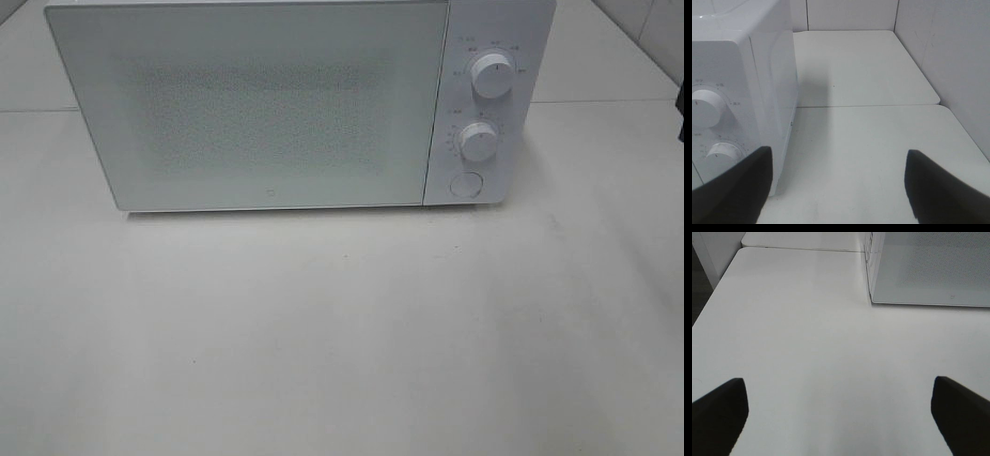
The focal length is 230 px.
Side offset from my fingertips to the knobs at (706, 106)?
left 13.1 cm
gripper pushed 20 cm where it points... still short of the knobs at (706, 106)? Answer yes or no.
no
